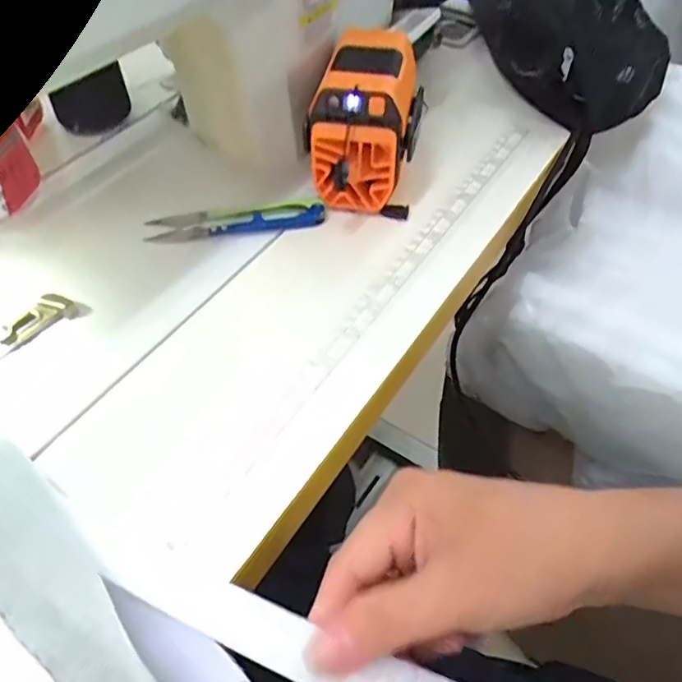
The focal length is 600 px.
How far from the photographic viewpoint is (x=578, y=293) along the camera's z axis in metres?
0.468

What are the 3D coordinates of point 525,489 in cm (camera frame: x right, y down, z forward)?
(7.5, 6.0, 24.3)

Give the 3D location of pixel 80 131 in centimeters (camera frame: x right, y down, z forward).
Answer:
(-20.5, -16.6, 47.3)

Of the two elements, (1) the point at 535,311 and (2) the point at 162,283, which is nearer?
(2) the point at 162,283

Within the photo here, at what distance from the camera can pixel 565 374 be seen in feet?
1.590

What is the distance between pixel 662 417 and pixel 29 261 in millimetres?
461

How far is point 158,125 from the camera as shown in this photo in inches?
19.52

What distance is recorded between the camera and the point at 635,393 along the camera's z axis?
451 mm

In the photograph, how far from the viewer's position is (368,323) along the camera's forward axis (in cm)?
36.0

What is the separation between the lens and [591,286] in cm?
47.1

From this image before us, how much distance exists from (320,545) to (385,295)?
248 millimetres

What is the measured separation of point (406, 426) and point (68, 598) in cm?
86.9

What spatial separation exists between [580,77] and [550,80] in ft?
0.171

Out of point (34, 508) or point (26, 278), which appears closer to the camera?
point (34, 508)

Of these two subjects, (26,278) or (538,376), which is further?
(538,376)

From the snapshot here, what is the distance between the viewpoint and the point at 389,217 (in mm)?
413

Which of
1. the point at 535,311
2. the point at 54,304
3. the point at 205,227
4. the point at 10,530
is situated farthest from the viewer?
the point at 535,311

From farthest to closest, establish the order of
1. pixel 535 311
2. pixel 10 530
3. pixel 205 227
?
pixel 535 311 > pixel 205 227 > pixel 10 530

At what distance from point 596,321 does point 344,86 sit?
26.2cm

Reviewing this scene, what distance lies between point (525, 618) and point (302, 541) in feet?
1.025

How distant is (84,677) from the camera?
234mm

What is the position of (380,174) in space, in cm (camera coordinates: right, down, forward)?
(2.6, -10.8, 39.0)

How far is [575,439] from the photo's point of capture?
0.545 metres
